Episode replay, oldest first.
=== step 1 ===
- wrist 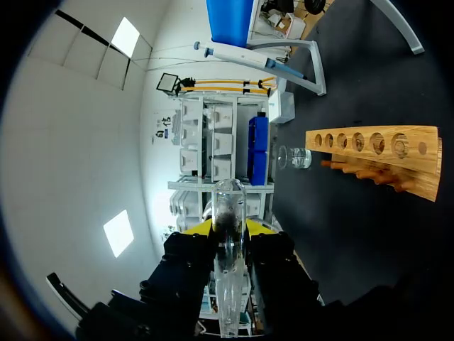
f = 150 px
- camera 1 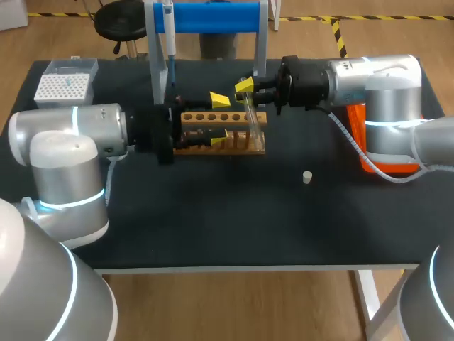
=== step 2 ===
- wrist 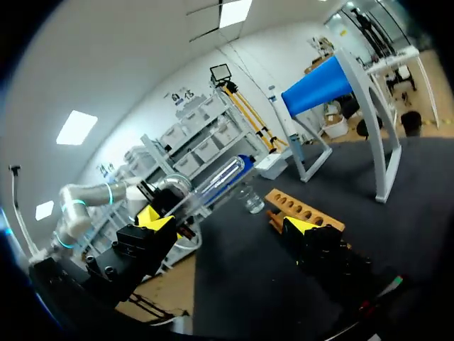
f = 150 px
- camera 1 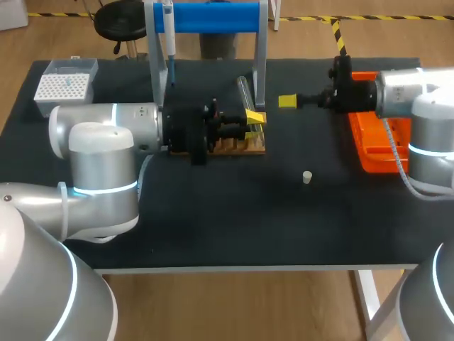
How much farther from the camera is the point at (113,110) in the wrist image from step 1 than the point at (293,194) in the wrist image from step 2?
1.10 m
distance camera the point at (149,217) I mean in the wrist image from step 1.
Around 2.59 m
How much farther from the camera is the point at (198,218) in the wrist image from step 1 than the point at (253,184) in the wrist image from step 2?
1.29 m
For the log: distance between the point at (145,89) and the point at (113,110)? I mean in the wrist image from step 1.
Around 0.91 m
